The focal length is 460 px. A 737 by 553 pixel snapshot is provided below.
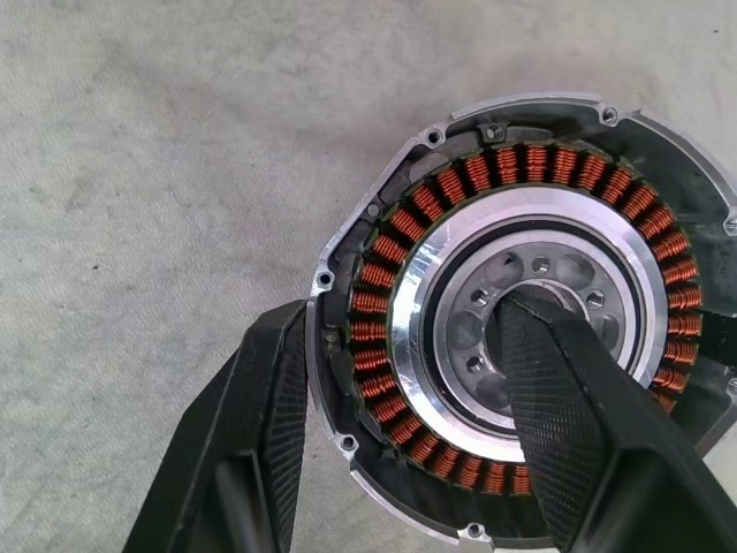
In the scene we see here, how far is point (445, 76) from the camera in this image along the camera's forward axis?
5.13 inches

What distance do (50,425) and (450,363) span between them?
99 millimetres

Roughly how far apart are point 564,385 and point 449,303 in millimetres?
38

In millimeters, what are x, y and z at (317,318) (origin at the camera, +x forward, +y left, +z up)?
(99, 10, -9)

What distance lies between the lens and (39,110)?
111 millimetres

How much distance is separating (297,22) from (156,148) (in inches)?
2.02

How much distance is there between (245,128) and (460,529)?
4.40 inches

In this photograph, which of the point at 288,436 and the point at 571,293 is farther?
the point at 571,293

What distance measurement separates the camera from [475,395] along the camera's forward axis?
10.6 cm

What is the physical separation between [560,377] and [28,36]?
0.464 ft

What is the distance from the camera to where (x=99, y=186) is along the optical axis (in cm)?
11.3

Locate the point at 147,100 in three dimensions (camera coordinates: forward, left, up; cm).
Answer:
(11.5, 5.5, 4.5)

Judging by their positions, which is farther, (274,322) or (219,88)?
(219,88)

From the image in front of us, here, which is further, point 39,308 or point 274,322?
point 39,308

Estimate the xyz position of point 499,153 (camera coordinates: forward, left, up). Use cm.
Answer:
(10.3, -3.1, 2.8)

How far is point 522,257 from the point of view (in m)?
0.104

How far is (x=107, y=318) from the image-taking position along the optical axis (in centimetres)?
11.2

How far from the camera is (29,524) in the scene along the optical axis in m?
0.109

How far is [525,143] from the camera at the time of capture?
102 mm

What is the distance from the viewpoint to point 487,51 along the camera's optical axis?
0.134 metres

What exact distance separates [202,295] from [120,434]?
0.040 m
